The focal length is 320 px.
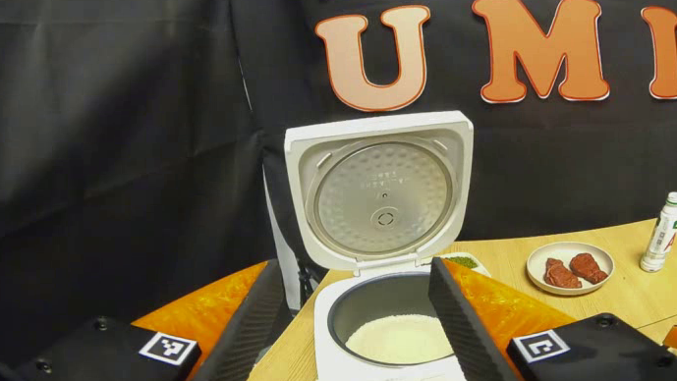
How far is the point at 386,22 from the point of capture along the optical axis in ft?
2.246

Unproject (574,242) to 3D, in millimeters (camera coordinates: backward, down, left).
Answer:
(-586, 168, -547)

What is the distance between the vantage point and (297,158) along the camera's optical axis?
1.181ft

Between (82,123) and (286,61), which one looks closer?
(82,123)

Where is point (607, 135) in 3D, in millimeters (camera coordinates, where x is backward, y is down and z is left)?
(-567, -121, -676)

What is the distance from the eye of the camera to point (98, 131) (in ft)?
1.570

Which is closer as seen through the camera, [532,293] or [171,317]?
[171,317]

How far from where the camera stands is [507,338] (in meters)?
0.080

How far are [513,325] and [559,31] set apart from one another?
0.787m

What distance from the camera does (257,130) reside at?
0.985 m

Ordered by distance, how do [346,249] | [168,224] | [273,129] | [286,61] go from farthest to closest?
1. [273,129]
2. [286,61]
3. [168,224]
4. [346,249]

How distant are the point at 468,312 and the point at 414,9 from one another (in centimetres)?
79.0

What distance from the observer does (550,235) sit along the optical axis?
2.301 ft

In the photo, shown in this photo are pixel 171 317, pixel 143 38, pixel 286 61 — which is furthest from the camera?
pixel 286 61

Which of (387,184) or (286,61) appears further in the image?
(286,61)

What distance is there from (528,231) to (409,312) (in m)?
0.492

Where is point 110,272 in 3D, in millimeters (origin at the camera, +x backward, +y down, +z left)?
(-525, 224, 481)

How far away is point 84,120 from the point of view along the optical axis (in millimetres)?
440

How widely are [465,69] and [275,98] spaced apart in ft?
1.863

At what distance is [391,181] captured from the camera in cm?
40.0

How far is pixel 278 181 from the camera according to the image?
1042 millimetres

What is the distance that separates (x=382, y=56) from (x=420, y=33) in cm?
12.0

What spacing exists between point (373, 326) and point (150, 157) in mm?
594
